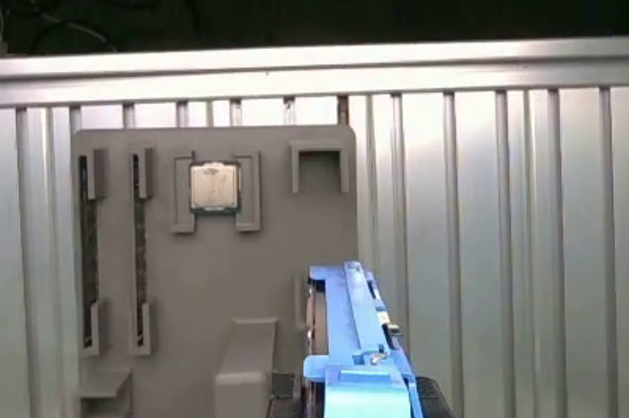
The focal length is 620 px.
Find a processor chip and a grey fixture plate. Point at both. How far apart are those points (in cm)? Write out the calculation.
Processor chip: pixel (214, 187), depth ~ 44.3 cm
Grey fixture plate: pixel (214, 296), depth ~ 45.5 cm
Gap in the image plane ~ 8.0 cm
Depth gap = 45.5 - 44.3 = 1.2 cm
Distance = sqrt(gap in the image plane**2 + depth gap**2) = sqrt(8.0**2 + 1.2**2) = 8.1 cm
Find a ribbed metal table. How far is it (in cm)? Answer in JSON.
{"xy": [599, 249], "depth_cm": 47.0}
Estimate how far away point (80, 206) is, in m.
0.431
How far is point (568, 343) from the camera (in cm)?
47.0
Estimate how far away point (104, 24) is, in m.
1.280
